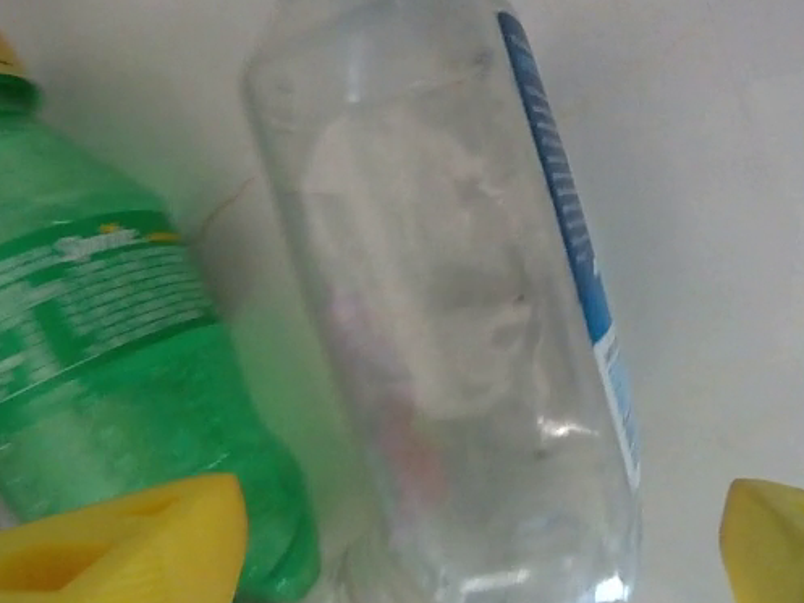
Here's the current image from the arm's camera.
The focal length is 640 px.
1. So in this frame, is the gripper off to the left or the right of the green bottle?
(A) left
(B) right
(B)
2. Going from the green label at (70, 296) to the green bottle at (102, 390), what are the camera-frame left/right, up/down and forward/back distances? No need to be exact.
Right 0.01 m / down 0.02 m / forward 0.00 m.
